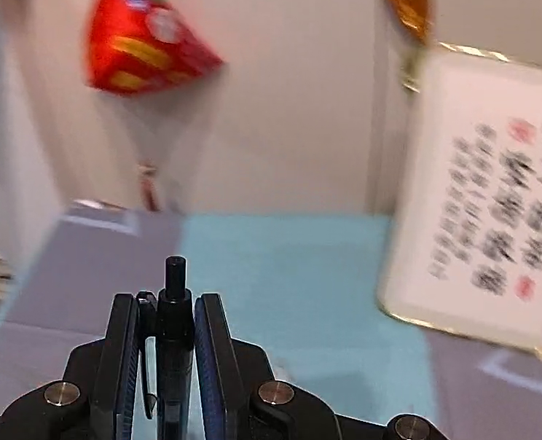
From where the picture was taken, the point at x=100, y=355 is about 8.8 cm away.
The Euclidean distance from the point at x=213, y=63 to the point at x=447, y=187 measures 38.4 cm.
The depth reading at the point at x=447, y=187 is 36.7 cm.
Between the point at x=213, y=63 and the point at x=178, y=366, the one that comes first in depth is the point at x=178, y=366.
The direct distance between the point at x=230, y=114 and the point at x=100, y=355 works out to 61.7 cm.
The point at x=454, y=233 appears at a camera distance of 37.2 cm.
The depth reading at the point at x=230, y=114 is 67.4 cm.
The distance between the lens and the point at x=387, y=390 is 35.2 cm.
